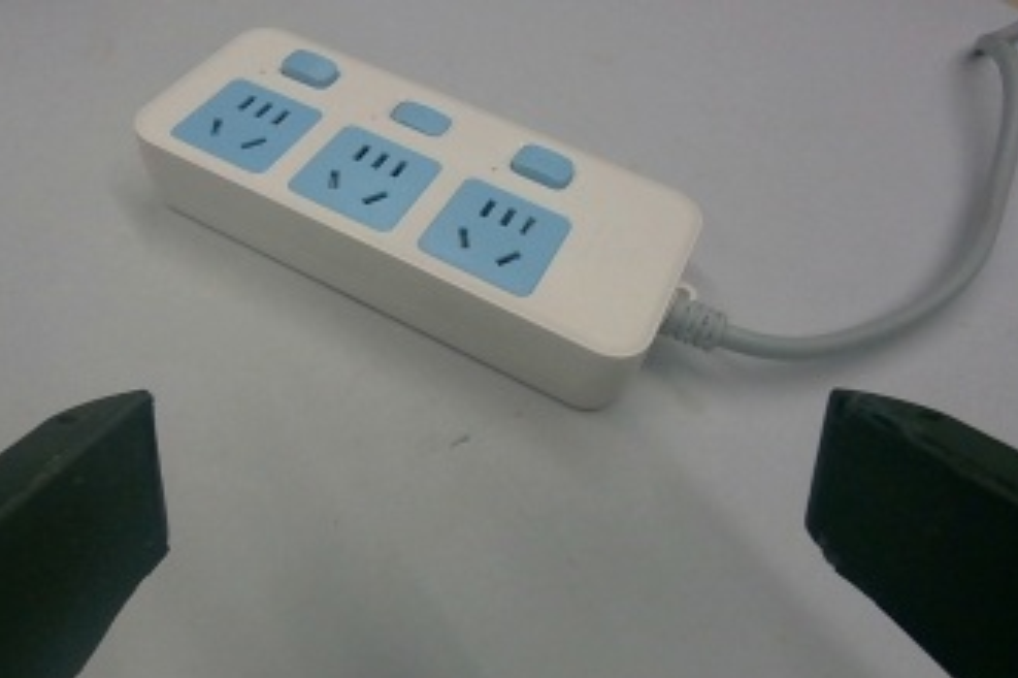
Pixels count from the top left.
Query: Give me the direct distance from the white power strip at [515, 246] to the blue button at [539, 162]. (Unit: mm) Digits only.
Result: 34
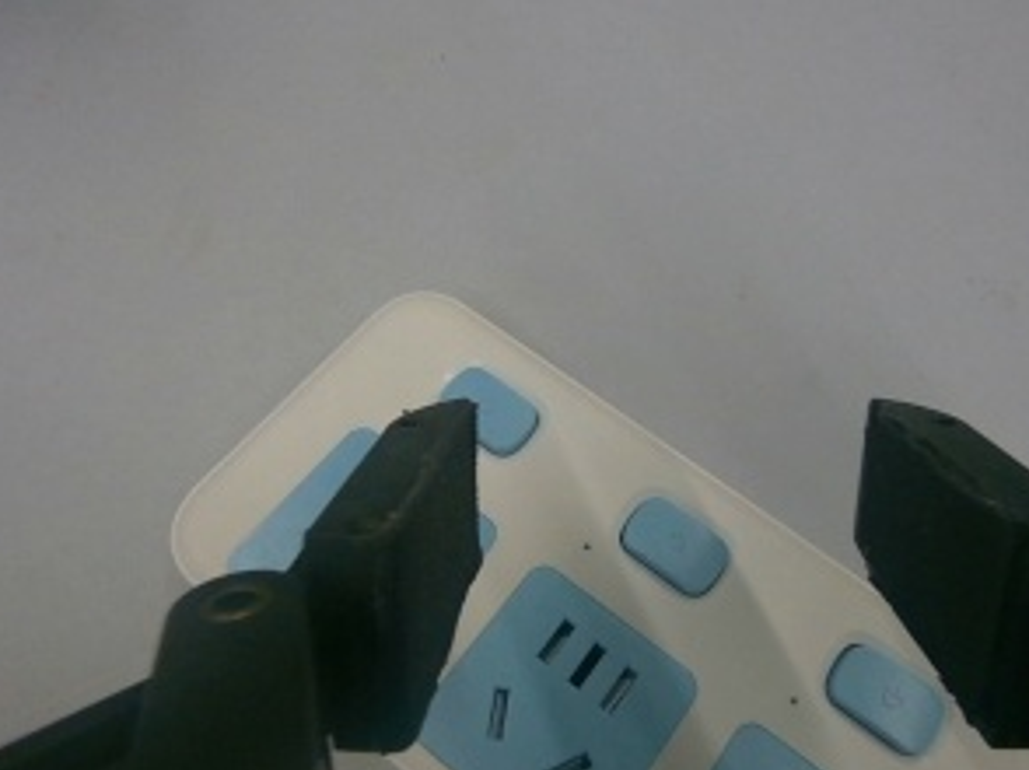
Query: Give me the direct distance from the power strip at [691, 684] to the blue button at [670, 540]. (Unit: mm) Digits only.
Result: 23
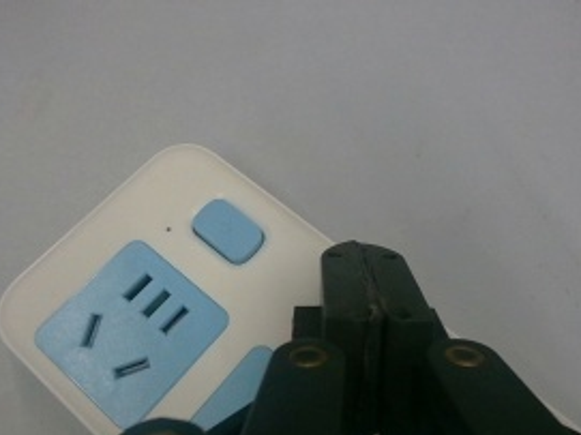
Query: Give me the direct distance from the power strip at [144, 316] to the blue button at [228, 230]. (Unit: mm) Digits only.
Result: 29
